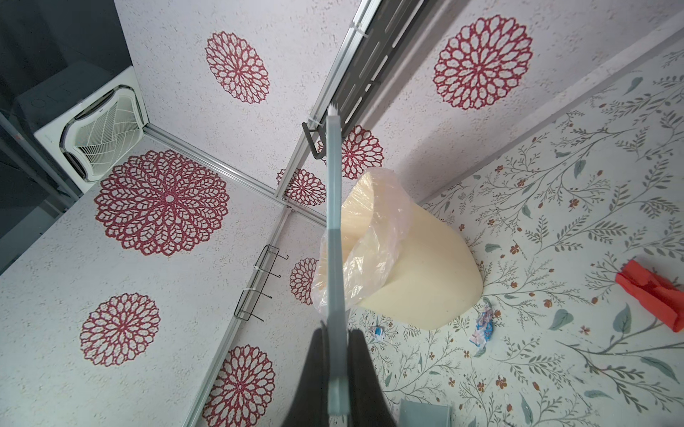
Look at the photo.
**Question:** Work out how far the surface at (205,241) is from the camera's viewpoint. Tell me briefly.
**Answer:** The surface at (205,241) is at a depth of 83.2 centimetres.

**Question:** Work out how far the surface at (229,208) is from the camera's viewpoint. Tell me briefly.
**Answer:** The surface at (229,208) is at a depth of 90.9 centimetres.

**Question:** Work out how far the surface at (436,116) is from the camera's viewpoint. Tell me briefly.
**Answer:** The surface at (436,116) is at a depth of 58.3 centimetres.

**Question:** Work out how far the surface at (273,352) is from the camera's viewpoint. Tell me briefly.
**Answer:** The surface at (273,352) is at a depth of 79.6 centimetres.

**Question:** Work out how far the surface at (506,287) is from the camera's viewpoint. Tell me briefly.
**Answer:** The surface at (506,287) is at a depth of 41.3 centimetres.

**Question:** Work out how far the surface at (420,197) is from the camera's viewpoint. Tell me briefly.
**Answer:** The surface at (420,197) is at a depth of 80.6 centimetres.

